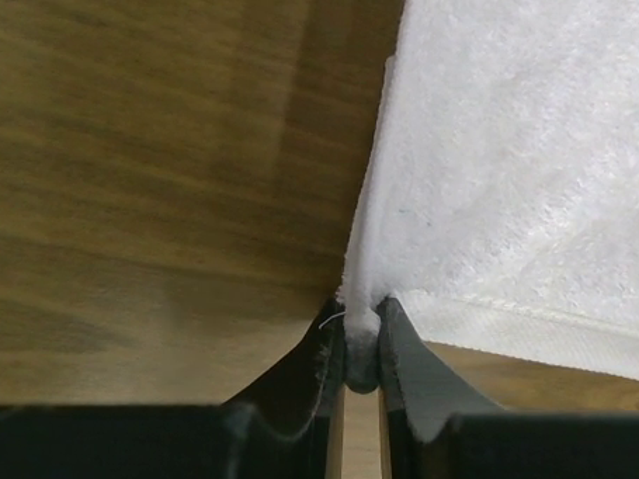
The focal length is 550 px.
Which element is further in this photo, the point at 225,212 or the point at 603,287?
the point at 603,287

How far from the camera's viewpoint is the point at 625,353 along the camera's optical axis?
0.17m

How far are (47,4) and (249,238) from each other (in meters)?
0.07

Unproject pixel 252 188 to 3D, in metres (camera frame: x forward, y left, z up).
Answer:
(0.136, 0.016, 0.013)

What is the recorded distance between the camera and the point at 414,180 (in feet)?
0.46

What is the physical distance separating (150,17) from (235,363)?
0.09m

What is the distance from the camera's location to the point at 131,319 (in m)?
0.14

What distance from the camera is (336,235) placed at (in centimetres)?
14.5

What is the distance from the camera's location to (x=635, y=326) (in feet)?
0.55

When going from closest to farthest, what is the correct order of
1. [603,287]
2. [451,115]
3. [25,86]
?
[25,86] → [451,115] → [603,287]

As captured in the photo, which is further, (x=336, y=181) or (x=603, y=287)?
(x=603, y=287)

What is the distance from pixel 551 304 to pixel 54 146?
0.452 feet

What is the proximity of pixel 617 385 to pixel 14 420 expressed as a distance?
20.4 cm

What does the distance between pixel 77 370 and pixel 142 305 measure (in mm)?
24

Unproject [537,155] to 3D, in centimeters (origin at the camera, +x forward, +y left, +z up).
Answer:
(14.2, -5.8, 2.3)

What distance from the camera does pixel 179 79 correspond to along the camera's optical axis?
12.2cm

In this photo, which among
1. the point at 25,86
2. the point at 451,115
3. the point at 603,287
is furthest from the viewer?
the point at 603,287

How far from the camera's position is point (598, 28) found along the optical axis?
0.443 feet

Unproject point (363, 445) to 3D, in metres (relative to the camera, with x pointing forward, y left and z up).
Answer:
(0.176, -0.014, -0.067)

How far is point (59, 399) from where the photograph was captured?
0.478 ft

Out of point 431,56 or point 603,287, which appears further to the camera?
point 603,287

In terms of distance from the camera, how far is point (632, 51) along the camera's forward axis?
138 millimetres

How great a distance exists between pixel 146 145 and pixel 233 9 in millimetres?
36
